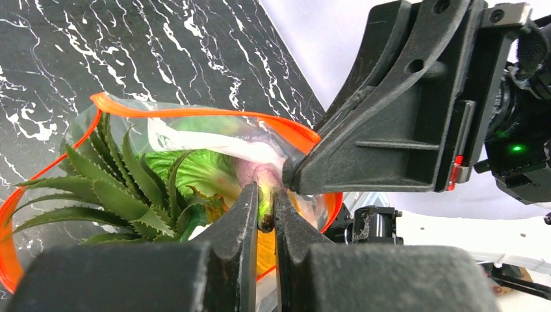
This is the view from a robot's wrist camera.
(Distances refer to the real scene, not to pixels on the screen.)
Length of the straight line joining the spot at pixel (375, 179) and the spot at pixel (84, 73)? 0.381 meters
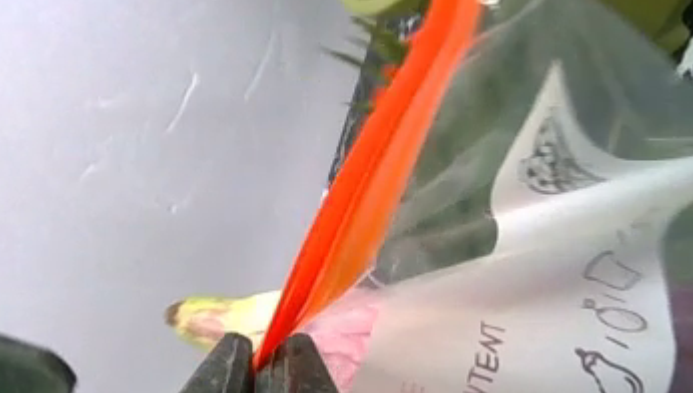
Length of the straight line joining the spot at pixel (215, 89) and the spot at pixel (207, 141)? 0.048 meters
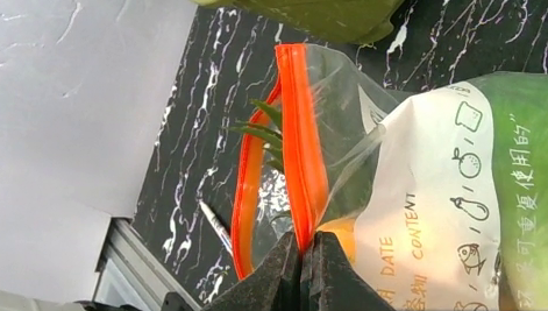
Length of the straight line joining the spot at pixel (35, 205) and the spot at pixel (472, 294)? 0.709 meters
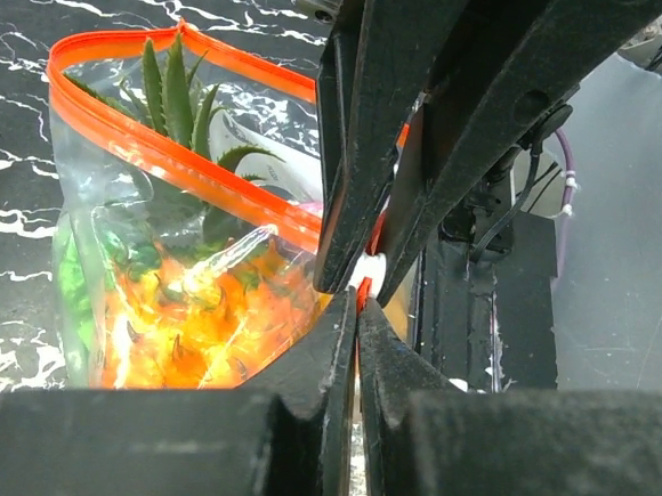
Length of the straight line joining the spot at pixel (660, 41) and the spot at pixel (313, 366)? 0.722 meters
